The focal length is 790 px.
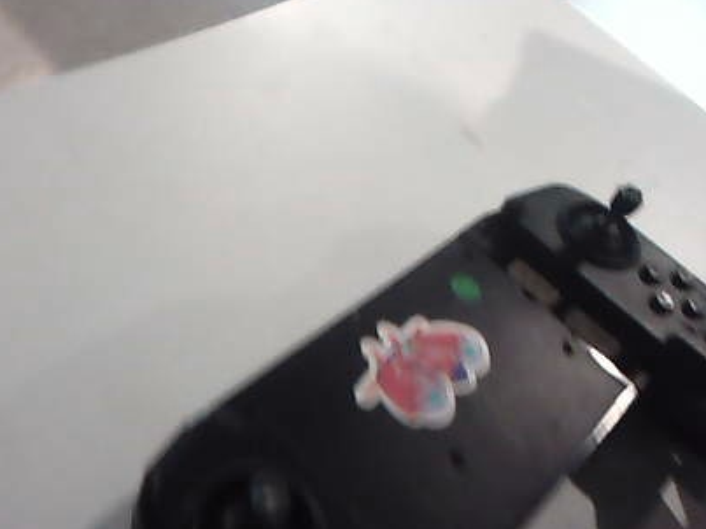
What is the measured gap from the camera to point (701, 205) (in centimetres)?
39.4

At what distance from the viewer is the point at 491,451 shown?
22.7 centimetres

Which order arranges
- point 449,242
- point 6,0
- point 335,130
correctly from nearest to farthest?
point 449,242, point 335,130, point 6,0

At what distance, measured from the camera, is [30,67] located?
130.3 cm

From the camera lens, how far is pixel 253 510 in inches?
7.07

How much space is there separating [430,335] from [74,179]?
5.38 inches

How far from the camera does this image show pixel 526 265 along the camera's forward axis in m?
0.28

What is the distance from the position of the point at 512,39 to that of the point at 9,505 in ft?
1.13

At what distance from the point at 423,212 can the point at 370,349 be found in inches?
4.13

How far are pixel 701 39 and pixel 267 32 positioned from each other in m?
1.18

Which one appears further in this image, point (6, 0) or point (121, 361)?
point (6, 0)

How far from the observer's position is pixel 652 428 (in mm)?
285

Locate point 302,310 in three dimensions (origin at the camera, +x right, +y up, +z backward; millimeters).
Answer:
(-18, -16, -275)

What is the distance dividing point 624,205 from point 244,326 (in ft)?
0.44

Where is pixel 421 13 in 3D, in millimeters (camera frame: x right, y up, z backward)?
(36, 131, -425)

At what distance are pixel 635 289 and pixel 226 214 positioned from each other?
0.481ft

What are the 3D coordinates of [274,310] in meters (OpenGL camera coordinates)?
(-0.027, -0.016, -0.271)

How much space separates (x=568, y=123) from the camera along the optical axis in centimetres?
40.3

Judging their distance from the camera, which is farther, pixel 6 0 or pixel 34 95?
pixel 6 0

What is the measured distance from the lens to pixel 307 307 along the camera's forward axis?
277 millimetres

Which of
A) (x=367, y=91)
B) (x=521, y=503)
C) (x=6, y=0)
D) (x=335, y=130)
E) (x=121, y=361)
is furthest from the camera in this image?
(x=6, y=0)

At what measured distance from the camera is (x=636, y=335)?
0.877 feet

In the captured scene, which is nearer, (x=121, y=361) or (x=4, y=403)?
(x=4, y=403)
